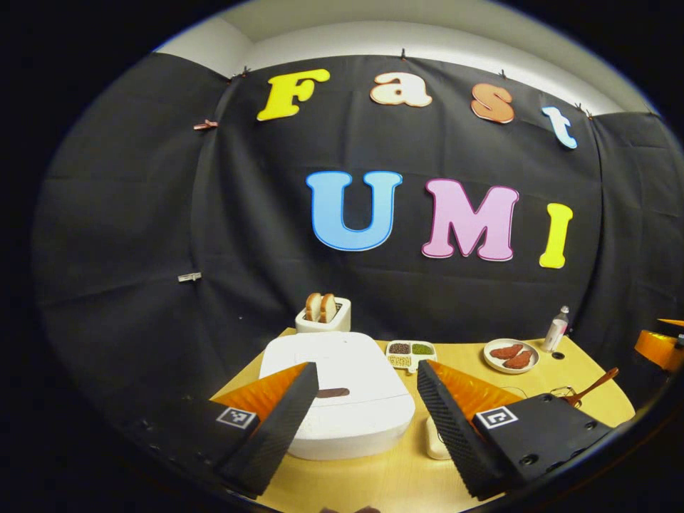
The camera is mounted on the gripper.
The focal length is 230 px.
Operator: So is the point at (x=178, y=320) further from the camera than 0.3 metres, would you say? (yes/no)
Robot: yes
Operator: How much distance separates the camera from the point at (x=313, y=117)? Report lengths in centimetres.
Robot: 73.9 centimetres
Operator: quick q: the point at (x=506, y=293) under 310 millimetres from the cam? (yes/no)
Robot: no
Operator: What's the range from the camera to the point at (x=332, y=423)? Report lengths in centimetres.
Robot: 22.3 centimetres
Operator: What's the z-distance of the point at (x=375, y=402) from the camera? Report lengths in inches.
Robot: 10.4 inches
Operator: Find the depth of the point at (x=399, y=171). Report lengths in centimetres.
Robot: 72.5 centimetres
